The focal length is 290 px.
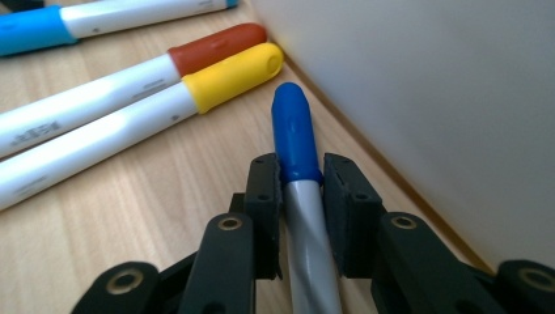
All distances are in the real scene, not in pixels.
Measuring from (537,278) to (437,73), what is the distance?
4.7 centimetres

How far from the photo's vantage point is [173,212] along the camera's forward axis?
0.360ft

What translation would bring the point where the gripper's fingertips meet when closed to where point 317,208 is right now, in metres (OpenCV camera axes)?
(0.003, 0.009, -0.025)

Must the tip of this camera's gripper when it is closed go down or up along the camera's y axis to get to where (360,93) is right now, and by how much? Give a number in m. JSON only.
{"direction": "up", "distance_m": 0.029}

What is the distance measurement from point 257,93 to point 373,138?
0.064m

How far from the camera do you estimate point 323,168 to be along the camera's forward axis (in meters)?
0.093

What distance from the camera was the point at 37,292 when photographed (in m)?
0.096

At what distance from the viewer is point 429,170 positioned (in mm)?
90

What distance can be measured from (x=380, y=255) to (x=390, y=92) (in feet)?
0.157

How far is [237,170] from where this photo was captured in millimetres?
118

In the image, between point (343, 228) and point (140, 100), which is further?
point (140, 100)

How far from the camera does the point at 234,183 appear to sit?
0.380 feet

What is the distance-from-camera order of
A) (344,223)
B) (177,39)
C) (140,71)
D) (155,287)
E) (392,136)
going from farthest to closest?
(177,39) → (140,71) → (392,136) → (344,223) → (155,287)

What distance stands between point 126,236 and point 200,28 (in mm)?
115

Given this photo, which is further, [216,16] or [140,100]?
[216,16]

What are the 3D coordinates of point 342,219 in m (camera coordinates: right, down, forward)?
(0.017, 0.016, 0.075)

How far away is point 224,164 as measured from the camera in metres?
0.120

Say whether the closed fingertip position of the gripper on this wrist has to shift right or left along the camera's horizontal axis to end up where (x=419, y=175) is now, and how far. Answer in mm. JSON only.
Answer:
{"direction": "right", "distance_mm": 39}

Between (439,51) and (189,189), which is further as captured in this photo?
(189,189)

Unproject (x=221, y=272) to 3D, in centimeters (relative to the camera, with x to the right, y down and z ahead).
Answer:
(-1.0, 2.2, 5.3)

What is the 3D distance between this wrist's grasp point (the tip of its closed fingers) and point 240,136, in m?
0.033

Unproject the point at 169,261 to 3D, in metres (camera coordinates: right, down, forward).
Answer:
(-0.039, 0.037, 0.101)

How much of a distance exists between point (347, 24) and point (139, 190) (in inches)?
3.84

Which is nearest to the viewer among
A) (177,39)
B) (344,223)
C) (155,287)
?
(155,287)

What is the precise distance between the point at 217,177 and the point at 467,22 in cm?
9.4

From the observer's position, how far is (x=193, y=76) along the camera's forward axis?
121 mm

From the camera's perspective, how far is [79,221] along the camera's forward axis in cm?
10.7
